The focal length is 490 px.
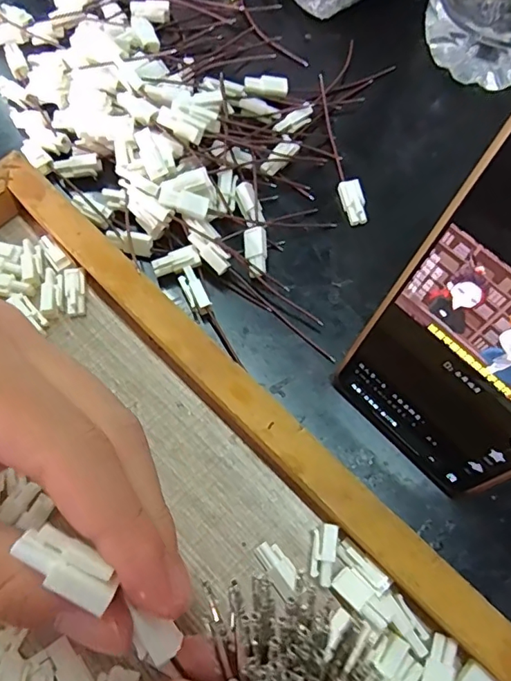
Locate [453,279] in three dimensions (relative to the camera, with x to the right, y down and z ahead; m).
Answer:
(0.063, -0.019, 0.162)

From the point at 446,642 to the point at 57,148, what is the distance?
323 mm

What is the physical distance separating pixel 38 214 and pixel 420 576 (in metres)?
0.250

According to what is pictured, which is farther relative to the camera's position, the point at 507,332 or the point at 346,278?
the point at 346,278

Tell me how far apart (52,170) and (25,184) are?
30mm

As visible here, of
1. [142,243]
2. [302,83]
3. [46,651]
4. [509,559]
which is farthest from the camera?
[302,83]

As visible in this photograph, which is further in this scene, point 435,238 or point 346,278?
point 346,278

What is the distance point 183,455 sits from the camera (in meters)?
0.228

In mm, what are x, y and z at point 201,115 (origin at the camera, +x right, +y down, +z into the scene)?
(-31, -124, 281)

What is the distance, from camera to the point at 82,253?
249mm

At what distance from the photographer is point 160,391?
24.0 cm

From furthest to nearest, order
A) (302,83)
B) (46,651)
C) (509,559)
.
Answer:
(302,83)
(509,559)
(46,651)

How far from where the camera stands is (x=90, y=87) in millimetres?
290

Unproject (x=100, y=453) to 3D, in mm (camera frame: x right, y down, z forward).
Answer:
(-37, 27, 114)

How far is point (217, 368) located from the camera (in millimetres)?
226

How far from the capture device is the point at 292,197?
29.1cm

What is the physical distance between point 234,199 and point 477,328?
15.8 centimetres

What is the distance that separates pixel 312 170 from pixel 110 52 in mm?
137

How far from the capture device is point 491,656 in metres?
0.182

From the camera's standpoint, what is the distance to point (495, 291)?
0.155 metres

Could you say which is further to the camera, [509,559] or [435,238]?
[509,559]

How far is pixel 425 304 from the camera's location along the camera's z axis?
0.176 meters
